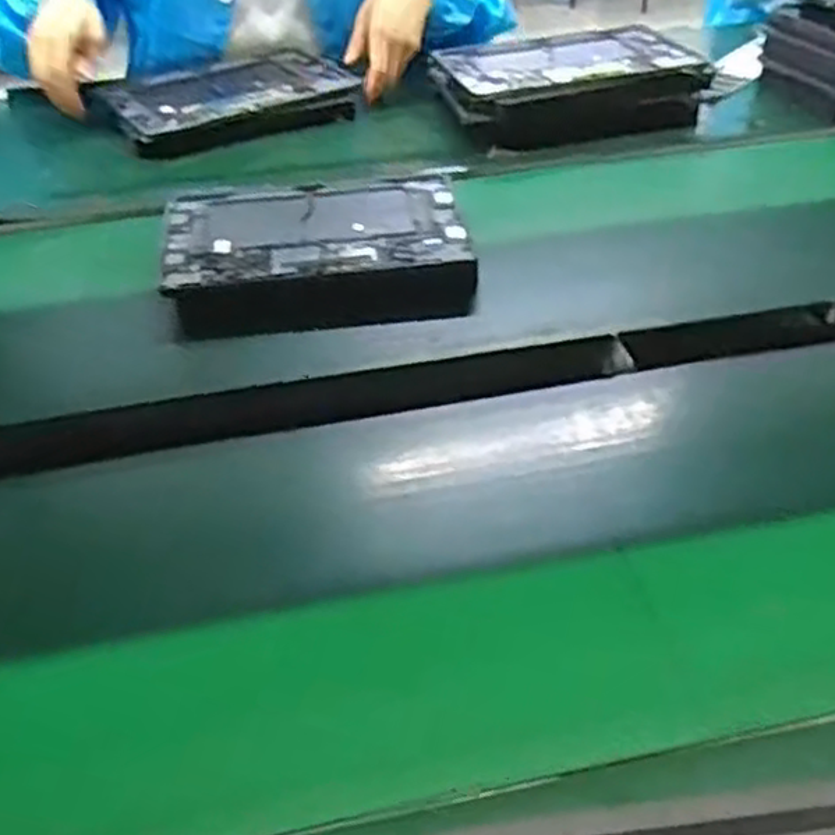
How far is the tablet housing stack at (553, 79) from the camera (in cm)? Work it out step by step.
Edge pixels: (441, 99), (714, 67)
Real span ≈ 29.9 cm
Span in the image = √((714 − 441)² + (99 − 67)²) = 275 px
Focal length ≈ 910 px
Depth = focal length × real span / span in the image = 910 × 29.9 / 275 = 98.9 cm
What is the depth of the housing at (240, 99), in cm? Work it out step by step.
Edge pixels: (97, 119), (359, 77)
Real span ≈ 30.1 cm
Span in the image = √((359 − 97)² + (119 − 77)²) = 265 px
Depth = focal length × real span / span in the image = 910 × 30.1 / 265 = 103.4 cm
